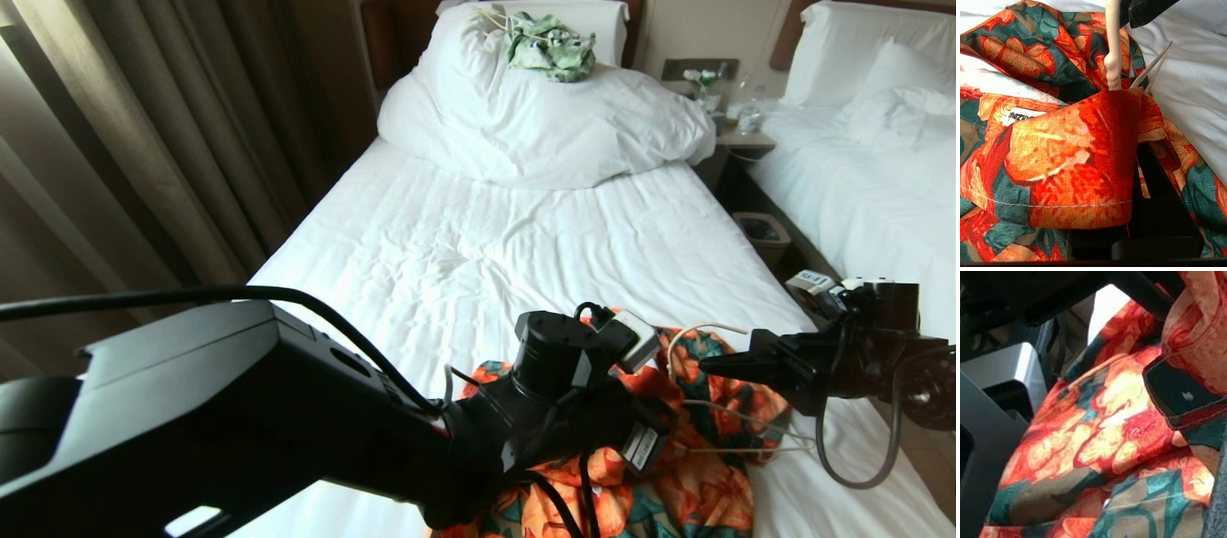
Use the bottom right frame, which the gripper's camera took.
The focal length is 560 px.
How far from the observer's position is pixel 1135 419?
0.394 meters

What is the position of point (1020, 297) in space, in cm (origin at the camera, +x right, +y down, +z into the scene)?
(-2.6, -3.9, 21.6)

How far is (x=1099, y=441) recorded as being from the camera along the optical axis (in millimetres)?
406

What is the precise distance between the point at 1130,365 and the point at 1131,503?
0.159 m

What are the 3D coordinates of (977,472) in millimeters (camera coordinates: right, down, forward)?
(-82, 49, 464)

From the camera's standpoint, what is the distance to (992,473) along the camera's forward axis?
1.556ft

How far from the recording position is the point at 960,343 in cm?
68.2

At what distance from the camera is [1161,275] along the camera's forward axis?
205 millimetres

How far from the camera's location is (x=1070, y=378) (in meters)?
0.507

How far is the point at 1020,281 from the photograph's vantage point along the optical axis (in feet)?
0.694

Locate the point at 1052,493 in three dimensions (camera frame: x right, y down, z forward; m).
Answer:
(-0.024, 0.058, 0.400)

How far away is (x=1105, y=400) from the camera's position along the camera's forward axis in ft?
1.478

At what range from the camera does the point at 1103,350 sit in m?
0.497
